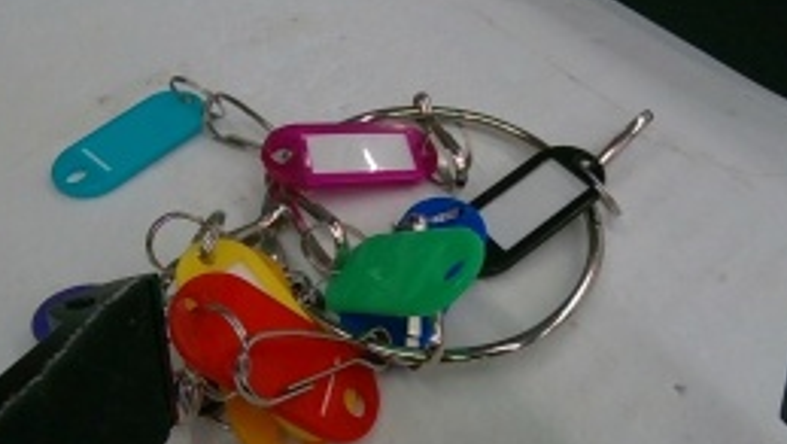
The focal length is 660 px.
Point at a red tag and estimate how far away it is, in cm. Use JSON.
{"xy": [226, 311], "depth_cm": 12.0}
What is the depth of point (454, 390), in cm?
14.5
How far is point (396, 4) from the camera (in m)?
0.24
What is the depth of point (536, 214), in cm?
16.8
